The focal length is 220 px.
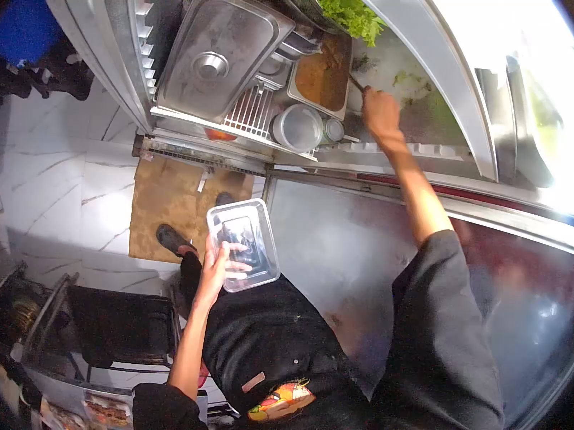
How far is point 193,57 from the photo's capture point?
11.38 inches

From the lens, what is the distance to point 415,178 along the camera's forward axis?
304 mm

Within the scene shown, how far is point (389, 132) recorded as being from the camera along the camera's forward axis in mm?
336

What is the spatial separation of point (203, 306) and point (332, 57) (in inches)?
26.61

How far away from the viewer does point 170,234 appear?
102.9 cm

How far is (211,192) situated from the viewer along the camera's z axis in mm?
1131

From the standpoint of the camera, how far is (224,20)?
22.6cm

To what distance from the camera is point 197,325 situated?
339mm

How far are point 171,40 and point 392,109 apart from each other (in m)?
0.41

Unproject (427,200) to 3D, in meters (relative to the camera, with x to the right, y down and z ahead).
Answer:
(0.216, -0.021, 0.288)

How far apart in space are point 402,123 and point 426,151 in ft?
0.30

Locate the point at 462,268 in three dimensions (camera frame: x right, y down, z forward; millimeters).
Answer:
(238, 74, 221)

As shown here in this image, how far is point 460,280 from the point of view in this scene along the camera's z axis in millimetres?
213

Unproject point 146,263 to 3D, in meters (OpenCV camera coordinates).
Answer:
(-0.771, 0.275, 1.013)

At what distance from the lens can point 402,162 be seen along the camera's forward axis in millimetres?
316

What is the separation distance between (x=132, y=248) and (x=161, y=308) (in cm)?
35.9

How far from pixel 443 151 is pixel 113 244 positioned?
55.35 inches

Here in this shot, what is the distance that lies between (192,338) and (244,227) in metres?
0.25
